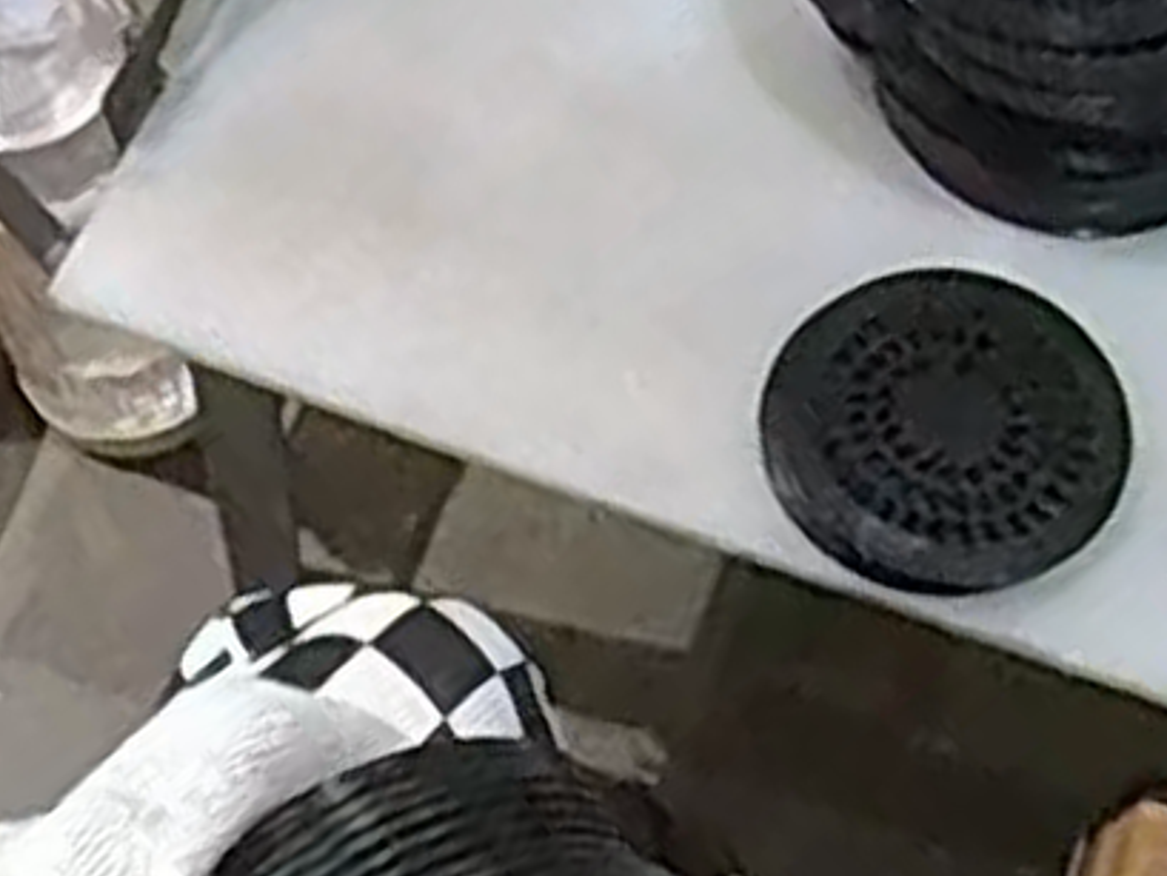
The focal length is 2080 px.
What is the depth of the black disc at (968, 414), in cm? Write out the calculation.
Edge pixels: (757, 435), (1133, 435)
True size ≈ 10.9 cm
Size in the image = 1133 - 757 = 376 px
Distance from the camera = focal length × true size / size in the image = 2080 × 10.9 / 376 = 60.3 cm
